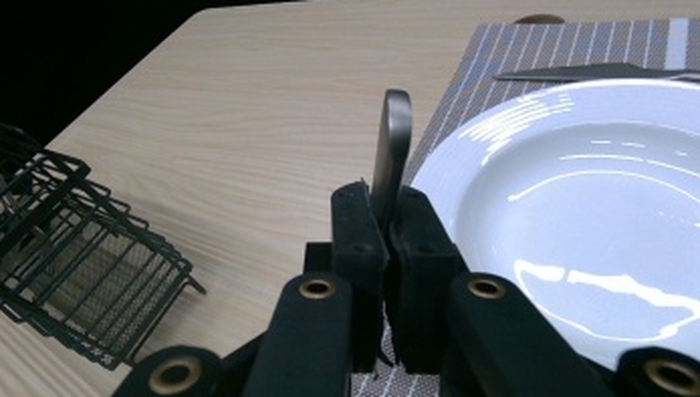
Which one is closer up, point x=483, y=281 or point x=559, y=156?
point x=483, y=281
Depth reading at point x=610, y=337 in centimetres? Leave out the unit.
21.2
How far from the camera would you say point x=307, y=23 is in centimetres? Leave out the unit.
55.0
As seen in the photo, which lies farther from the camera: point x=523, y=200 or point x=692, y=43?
point x=692, y=43
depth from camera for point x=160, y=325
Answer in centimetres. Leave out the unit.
30.8
